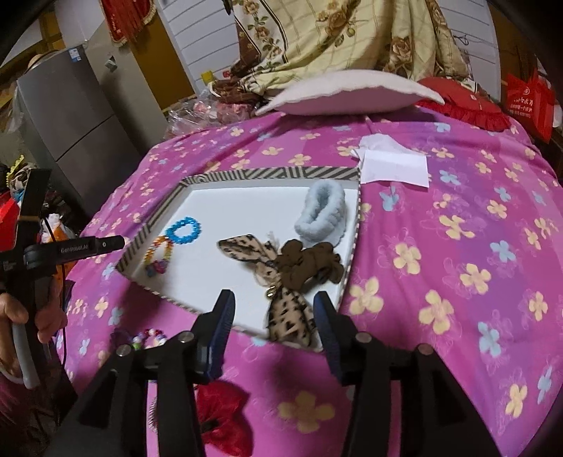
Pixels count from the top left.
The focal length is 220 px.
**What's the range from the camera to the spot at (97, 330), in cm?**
Estimated at 25.3 cm.

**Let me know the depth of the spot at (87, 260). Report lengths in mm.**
404 mm.

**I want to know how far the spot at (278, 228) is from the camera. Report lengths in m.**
Somewhere near 0.277 m.

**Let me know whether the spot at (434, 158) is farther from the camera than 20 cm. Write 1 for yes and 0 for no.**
1

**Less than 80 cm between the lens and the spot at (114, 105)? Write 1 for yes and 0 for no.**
0

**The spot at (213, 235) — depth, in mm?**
Looks like 308 mm.

